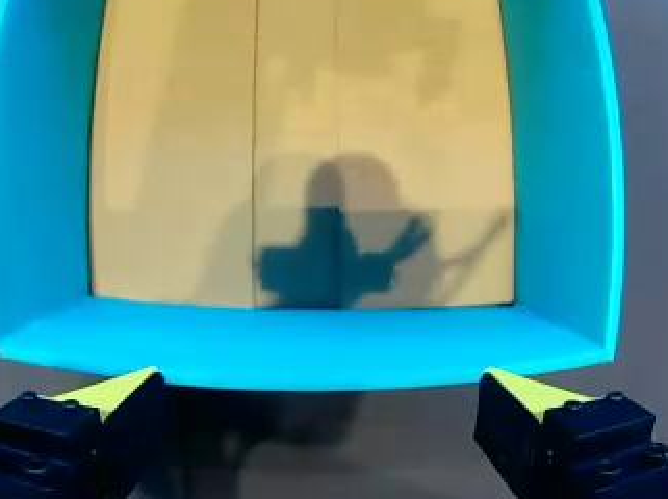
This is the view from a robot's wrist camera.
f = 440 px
(1) Find which of the shoebox at pixel (38, 119) and the surface at (67, 171) lies farther from the camera. Tell me briefly.
Solution: The surface at (67, 171) is the more distant one.
(2) Taking 70 centimeters as the threshold, is the surface at (281, 412) beyond it from the camera? Yes or no?
Solution: No.
(3) Which would the camera see as farther away: the surface at (406, 136) or the surface at (558, 152)? Tell me briefly.
Solution: I think the surface at (406, 136).
